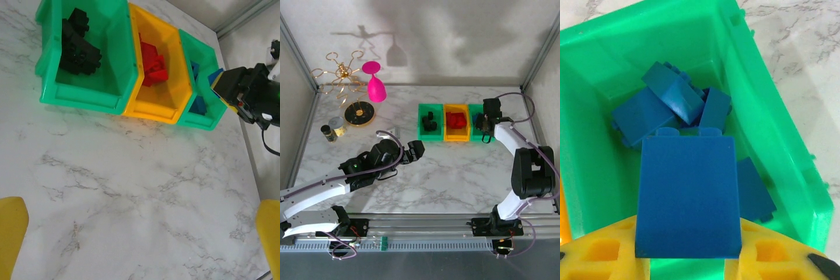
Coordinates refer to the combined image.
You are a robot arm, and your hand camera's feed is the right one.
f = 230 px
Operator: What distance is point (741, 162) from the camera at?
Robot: 15.5 cm.
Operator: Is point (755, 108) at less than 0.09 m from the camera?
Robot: Nope.
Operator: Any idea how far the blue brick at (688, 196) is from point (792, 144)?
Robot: 6.4 cm.
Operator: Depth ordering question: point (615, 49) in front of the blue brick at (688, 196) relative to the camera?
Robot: Nope.
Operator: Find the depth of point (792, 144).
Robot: 11.2 cm.
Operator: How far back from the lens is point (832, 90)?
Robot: 19.6 cm.
